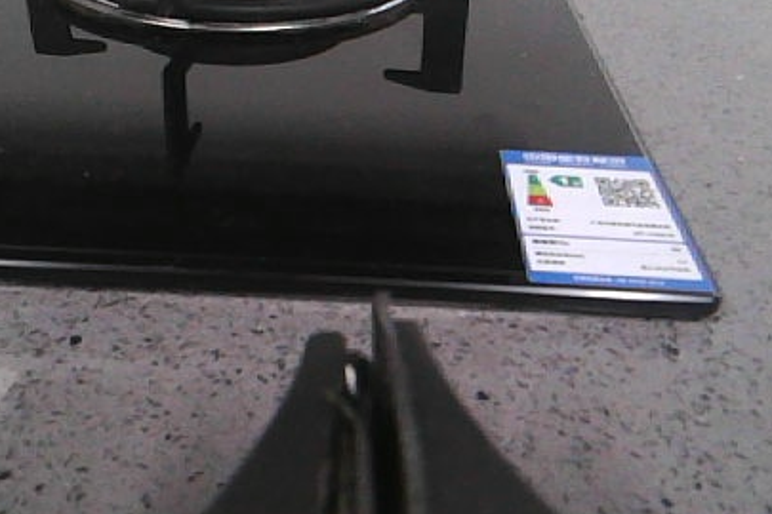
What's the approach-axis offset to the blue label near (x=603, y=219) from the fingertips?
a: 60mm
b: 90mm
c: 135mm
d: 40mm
c

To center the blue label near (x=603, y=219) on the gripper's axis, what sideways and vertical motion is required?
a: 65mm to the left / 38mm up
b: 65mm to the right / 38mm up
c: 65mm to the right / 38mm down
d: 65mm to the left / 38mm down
c

